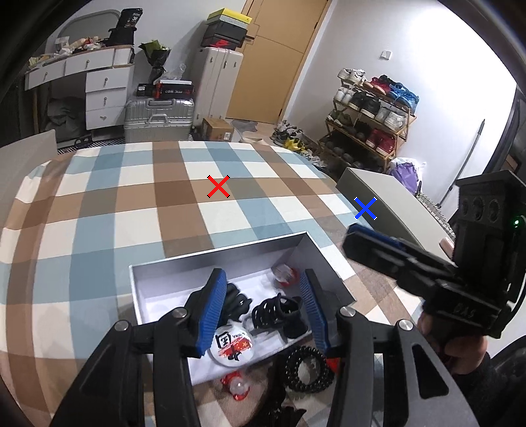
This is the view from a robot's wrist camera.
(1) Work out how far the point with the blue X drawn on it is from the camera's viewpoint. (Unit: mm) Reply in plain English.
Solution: Close to 456 millimeters.
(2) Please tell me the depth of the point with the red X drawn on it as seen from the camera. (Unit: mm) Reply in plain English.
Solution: Estimated at 337 millimeters.
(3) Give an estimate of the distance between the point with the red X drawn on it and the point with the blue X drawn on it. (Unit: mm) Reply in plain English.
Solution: It's about 349 millimeters.
